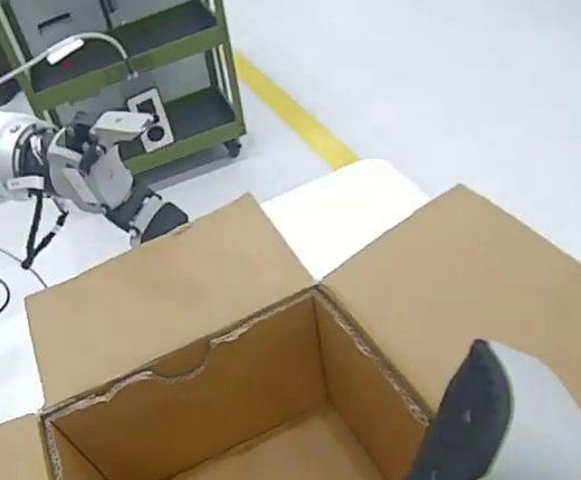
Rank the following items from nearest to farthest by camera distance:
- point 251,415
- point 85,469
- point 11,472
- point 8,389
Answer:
point 11,472 → point 85,469 → point 251,415 → point 8,389

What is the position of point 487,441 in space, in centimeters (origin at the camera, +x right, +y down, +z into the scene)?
(3.1, 3.1, 8.5)

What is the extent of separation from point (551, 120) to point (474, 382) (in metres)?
2.110

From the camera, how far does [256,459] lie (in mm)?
469

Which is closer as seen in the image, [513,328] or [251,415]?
[513,328]

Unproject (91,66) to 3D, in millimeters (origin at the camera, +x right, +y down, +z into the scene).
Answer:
(-636, -545, 1714)

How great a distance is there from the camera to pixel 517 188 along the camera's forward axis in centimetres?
175.2

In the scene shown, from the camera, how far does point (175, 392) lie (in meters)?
0.404

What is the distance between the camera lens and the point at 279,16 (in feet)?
9.947

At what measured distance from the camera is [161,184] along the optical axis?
1.993m

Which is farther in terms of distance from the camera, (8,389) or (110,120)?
(8,389)

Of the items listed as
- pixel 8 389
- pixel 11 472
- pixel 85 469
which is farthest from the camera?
pixel 8 389

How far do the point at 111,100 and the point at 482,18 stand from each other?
167.7 cm

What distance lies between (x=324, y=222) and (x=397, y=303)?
364 millimetres

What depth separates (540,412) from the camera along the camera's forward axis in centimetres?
8.6

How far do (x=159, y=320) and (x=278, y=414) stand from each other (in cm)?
15.6

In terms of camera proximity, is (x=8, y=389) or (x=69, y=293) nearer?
(x=69, y=293)

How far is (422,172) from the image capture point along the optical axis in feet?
6.115

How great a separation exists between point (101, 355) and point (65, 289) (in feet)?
0.282

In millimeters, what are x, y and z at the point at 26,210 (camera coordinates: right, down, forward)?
(-1036, -127, 1989)

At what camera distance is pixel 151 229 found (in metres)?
0.494

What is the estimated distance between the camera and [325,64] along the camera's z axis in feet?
8.322

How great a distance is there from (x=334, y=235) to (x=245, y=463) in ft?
1.076
